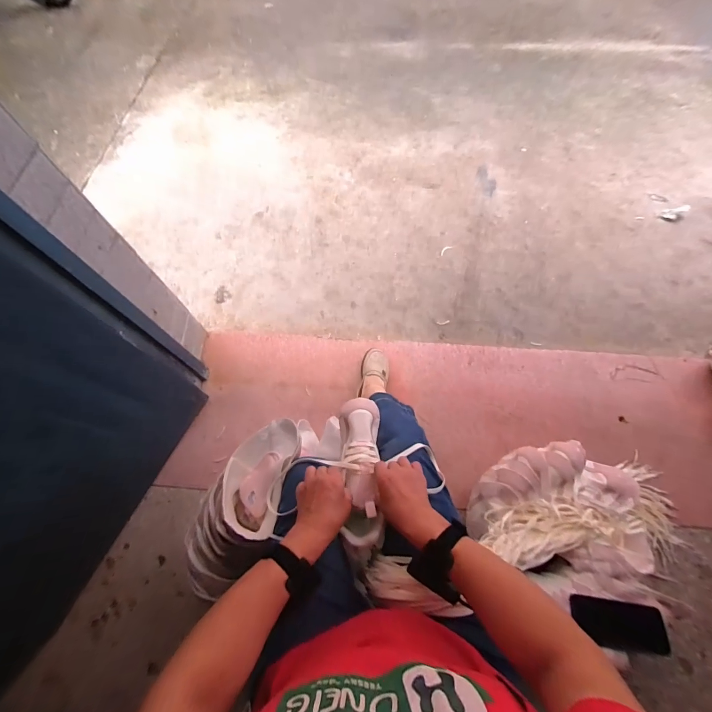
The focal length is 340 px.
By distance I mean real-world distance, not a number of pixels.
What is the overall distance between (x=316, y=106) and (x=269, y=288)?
4.180 feet

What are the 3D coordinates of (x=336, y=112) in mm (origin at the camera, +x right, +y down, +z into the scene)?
(-107, -1309, 1810)

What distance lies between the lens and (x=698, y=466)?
97.7 centimetres

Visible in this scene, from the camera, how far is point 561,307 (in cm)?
121.3

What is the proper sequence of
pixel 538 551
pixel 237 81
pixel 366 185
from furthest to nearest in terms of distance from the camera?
pixel 237 81
pixel 366 185
pixel 538 551

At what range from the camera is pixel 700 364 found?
3.525 feet

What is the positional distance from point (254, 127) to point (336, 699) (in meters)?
2.195

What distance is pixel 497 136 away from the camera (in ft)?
5.661

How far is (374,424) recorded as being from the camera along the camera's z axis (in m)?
0.636

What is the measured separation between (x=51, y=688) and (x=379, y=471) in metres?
0.955

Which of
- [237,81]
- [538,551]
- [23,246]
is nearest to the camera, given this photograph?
[23,246]

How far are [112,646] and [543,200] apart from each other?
81.85 inches

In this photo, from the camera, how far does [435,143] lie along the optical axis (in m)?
1.694

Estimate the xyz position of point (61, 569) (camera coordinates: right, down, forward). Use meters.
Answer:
(-0.615, 0.446, 0.703)

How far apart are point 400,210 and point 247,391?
0.997m

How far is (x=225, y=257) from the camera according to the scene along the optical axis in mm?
1350

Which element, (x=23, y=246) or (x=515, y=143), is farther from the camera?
(x=515, y=143)

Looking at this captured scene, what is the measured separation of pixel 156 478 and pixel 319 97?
205.7 cm

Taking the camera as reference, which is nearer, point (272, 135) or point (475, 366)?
point (475, 366)

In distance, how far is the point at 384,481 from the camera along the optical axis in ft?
1.609

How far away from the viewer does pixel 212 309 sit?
47.85 inches

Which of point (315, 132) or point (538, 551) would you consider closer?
point (538, 551)

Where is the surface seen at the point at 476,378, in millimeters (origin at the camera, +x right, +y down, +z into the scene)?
(382, 71, 1066)
